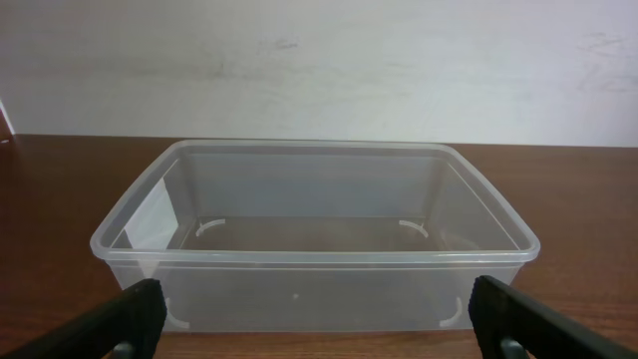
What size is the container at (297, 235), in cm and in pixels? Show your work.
Real size ≈ 31.6 cm
Edge pixels: (93, 236), (533, 236)
Apparent size = 533 - 93 = 440 px
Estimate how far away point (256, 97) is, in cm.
60.1
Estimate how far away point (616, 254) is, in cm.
37.2
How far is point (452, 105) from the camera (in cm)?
61.3
